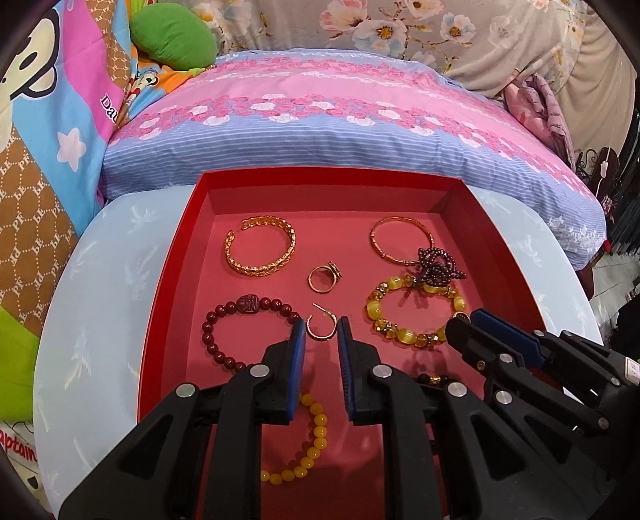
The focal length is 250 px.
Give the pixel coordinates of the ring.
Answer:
(324, 276)

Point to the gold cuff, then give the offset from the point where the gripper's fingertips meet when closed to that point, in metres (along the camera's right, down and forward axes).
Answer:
(260, 249), offset (-0.048, -0.043, 0.065)

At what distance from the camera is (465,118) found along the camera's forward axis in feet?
1.370

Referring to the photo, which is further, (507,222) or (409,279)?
(507,222)

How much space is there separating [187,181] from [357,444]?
0.338m

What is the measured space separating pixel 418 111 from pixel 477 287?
0.360 metres

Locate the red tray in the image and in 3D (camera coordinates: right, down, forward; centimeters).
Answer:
(172, 248), at (-9.1, -0.7, 13.2)

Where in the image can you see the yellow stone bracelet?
(412, 315)

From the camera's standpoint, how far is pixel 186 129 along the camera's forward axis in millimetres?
259

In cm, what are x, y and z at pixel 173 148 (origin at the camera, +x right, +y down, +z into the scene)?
(-19.0, -14.3, 25.3)

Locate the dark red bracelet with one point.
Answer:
[239,332]

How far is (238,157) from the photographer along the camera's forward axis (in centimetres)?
27.5

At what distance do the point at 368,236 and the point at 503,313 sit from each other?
0.135 meters

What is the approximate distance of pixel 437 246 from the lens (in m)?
0.212

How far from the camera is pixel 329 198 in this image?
21.5 centimetres

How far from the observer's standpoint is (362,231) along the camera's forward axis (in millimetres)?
216

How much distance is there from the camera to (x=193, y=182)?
0.286 m

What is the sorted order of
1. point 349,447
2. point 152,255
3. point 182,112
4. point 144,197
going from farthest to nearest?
1. point 182,112
2. point 144,197
3. point 152,255
4. point 349,447

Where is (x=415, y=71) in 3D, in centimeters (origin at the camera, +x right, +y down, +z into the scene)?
(35.3, -69.9, 66.1)

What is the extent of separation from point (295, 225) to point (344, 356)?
0.144 m

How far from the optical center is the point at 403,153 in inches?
11.33

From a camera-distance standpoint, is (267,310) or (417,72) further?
(417,72)
